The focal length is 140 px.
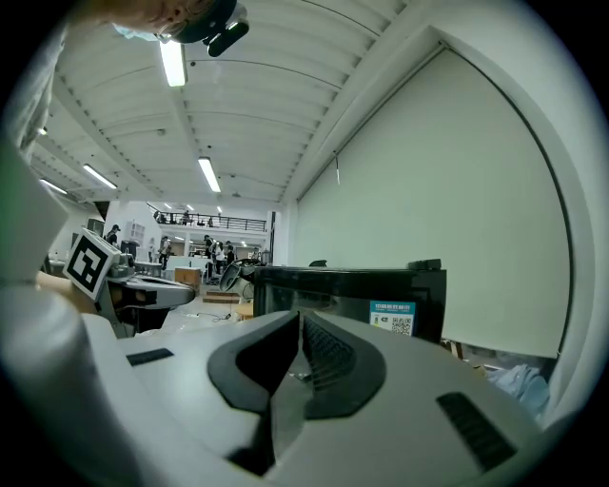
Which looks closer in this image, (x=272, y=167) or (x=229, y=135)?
(x=229, y=135)

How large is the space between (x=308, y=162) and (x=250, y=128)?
3.485 feet

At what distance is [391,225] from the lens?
1.028 m

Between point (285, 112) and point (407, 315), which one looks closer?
point (407, 315)

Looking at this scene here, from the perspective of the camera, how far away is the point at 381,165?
1122mm

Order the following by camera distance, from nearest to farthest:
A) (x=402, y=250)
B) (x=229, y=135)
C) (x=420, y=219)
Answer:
(x=420, y=219) < (x=402, y=250) < (x=229, y=135)

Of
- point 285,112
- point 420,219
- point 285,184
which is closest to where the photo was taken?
point 420,219

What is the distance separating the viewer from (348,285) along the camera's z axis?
226 millimetres

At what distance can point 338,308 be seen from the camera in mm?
230

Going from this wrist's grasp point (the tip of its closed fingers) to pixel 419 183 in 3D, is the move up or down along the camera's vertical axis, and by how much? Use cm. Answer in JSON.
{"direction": "up", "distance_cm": 44.5}

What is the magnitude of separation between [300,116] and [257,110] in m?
0.583

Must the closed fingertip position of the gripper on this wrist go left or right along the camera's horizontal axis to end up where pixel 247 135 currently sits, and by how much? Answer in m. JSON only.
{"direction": "left", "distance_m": 0.889}

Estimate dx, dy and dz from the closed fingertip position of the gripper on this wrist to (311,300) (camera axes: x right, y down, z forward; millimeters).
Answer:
(20, 62, 152)

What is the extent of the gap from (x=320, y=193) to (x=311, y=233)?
71.6 cm

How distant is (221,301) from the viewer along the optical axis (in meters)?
2.972

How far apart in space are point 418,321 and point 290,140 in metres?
2.582

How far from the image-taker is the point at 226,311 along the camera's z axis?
7.955 feet

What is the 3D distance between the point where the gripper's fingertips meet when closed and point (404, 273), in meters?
0.173

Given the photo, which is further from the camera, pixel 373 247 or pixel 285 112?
pixel 285 112

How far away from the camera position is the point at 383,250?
108.5 centimetres

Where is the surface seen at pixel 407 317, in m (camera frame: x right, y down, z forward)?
(0.152, 0.115, 0.169)

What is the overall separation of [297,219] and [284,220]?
0.510 metres

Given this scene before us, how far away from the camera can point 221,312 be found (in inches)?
91.91

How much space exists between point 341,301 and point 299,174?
2814 mm

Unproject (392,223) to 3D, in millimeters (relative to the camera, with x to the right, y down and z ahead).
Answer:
(693, -131, 1021)

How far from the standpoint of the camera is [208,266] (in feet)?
12.678

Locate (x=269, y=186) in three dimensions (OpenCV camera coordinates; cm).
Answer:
(-88.6, -134.4, 346.2)
